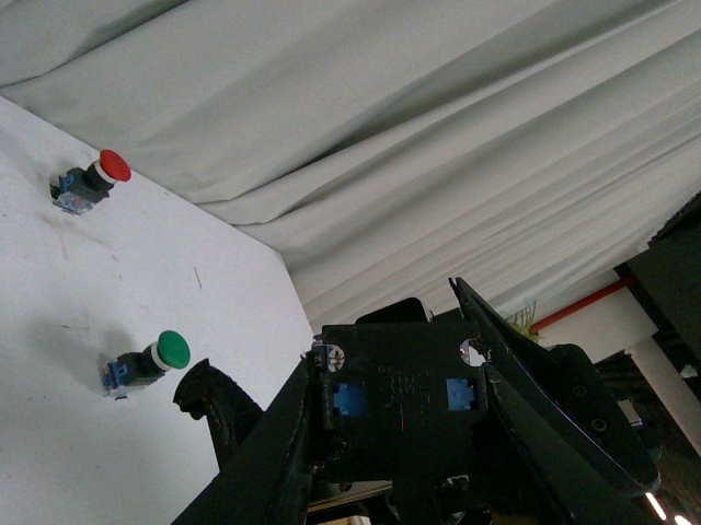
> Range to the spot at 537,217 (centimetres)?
130.3 centimetres
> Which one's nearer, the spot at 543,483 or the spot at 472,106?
The spot at 543,483
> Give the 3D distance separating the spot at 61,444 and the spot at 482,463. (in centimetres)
36.6 centimetres
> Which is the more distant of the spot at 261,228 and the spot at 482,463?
The spot at 261,228
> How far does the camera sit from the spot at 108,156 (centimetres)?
45.1 centimetres
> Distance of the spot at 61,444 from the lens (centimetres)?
33.3 centimetres
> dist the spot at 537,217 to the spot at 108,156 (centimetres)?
117.5 centimetres
